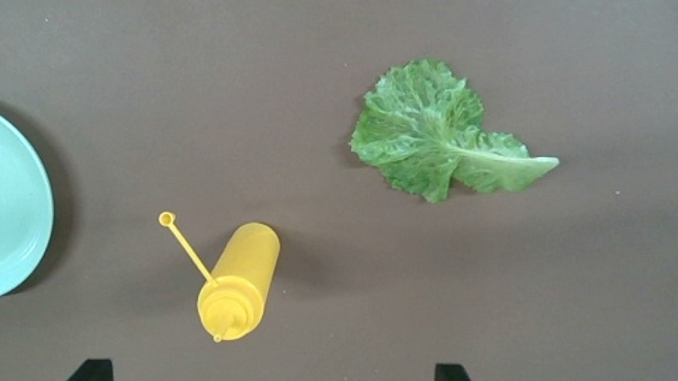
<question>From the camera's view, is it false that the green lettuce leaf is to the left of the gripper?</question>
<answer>Yes</answer>
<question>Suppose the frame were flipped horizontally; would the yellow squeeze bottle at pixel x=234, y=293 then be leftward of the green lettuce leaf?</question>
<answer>No</answer>
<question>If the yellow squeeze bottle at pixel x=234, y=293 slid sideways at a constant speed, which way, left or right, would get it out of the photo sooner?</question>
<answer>Left</answer>
